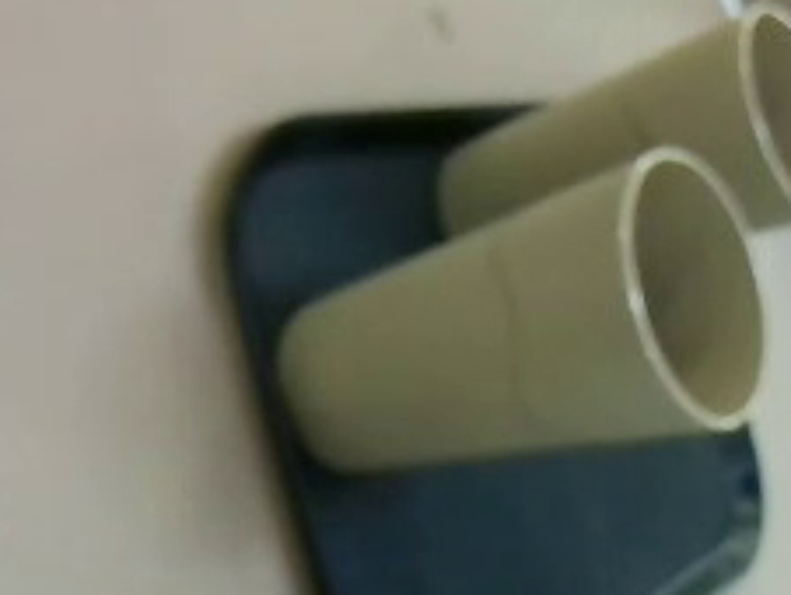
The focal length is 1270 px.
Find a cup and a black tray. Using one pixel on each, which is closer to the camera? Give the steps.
Cup: pixel (596, 320), depth ≈ 35.3 cm
Black tray: pixel (488, 586), depth ≈ 52.0 cm
Depths: 35.3 < 52.0
Closer: cup
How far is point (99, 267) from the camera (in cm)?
39.6
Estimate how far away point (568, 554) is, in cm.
56.4
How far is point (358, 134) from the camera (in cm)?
49.9
